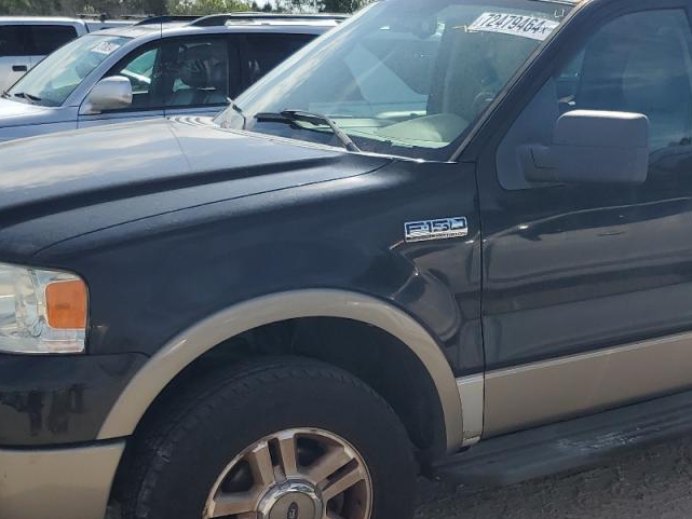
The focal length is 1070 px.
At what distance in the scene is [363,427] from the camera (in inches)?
126

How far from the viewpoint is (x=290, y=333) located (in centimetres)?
342

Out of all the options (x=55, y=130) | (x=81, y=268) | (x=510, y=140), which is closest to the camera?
(x=81, y=268)

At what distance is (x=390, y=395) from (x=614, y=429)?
0.86 meters

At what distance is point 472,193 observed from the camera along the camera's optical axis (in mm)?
3357

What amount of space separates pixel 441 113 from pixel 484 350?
841 millimetres

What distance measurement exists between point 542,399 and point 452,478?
16.8 inches

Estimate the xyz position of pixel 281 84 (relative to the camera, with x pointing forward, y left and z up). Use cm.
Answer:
(436, 25, 70)

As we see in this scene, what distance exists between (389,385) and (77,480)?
1074 millimetres

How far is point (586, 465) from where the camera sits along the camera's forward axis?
12.1ft

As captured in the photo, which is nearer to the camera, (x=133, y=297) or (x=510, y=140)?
(x=133, y=297)

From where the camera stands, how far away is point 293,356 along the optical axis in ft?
10.7

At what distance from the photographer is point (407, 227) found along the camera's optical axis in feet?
10.7

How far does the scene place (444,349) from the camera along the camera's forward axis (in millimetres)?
3341

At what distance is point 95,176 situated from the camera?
3371 millimetres

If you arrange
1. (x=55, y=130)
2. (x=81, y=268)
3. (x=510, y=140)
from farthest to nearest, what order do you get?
(x=55, y=130)
(x=510, y=140)
(x=81, y=268)

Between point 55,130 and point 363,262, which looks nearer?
point 363,262

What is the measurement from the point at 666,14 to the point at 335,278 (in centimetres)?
172

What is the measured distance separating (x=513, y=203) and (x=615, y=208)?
0.41 metres

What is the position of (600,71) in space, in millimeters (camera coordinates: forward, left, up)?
(3721, -899, 665)

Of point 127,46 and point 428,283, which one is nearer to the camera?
point 428,283

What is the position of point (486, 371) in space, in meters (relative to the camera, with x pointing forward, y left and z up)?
(3.43, -0.46, -0.37)

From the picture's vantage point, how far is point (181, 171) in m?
3.37
